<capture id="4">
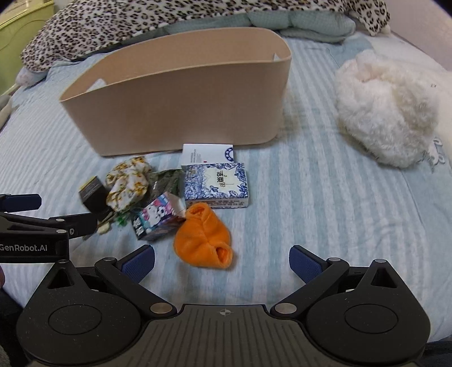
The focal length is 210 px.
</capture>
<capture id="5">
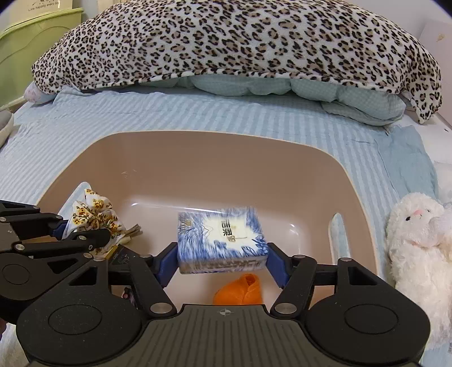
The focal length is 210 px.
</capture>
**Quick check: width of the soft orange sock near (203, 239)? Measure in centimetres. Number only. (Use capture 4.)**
5.0

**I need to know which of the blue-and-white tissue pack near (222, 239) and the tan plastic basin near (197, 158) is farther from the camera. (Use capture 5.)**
tan plastic basin

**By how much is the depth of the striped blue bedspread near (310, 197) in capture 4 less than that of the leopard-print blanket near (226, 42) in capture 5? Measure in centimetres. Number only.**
20.7

